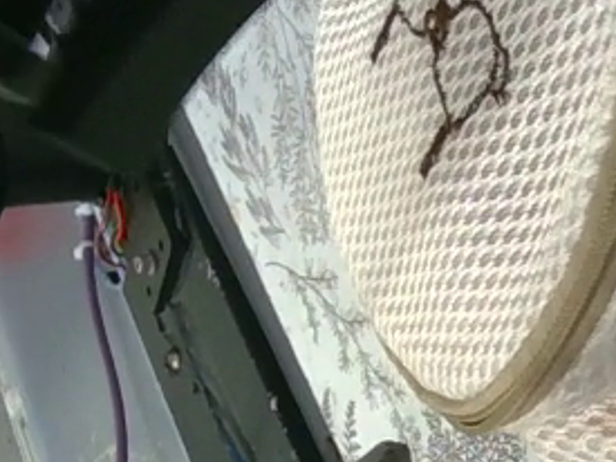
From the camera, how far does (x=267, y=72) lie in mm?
416

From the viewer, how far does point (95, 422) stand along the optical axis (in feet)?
2.416

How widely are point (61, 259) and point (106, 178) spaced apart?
190mm

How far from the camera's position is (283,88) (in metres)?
0.404

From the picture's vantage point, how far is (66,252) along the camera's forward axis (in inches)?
28.95

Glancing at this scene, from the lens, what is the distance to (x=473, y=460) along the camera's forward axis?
316mm

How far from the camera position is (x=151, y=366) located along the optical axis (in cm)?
58.7

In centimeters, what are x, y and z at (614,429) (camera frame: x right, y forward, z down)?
(5.2, 15.7, 3.3)

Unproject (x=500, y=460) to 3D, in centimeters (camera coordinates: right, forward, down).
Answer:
(6.1, 30.2, 7.4)

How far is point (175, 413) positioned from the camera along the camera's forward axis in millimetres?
561

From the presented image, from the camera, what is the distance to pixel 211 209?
1.631 ft

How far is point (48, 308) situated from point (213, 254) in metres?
0.358

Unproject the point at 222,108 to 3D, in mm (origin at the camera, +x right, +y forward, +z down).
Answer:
(-35, 461, -53)

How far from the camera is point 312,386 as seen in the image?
415 millimetres
